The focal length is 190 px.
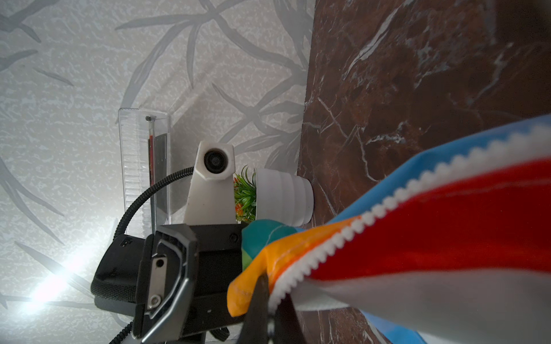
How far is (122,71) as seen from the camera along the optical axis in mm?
444

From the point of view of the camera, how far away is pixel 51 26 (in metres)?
0.405

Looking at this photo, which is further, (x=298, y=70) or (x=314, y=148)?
(x=298, y=70)

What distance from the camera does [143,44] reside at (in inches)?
17.22

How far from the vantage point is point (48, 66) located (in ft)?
1.379

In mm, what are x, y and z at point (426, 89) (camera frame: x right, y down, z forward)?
(132, -66, 162)

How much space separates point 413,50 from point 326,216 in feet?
0.773

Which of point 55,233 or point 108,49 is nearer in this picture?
point 108,49

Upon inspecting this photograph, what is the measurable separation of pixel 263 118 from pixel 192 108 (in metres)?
0.179

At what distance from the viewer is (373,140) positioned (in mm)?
222

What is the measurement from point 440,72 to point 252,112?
0.405 m

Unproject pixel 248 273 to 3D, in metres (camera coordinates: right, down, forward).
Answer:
(-0.010, 0.046, 0.097)

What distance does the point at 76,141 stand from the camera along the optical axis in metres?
0.464

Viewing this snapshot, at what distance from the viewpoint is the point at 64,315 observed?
56.8cm

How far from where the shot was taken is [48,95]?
43.3 cm

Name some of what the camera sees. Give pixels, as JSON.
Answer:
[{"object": "white zipper teeth", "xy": [396, 194]}]

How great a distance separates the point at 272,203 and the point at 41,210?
597 mm

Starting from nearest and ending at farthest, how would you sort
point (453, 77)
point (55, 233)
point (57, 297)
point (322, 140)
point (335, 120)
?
1. point (453, 77)
2. point (335, 120)
3. point (322, 140)
4. point (55, 233)
5. point (57, 297)
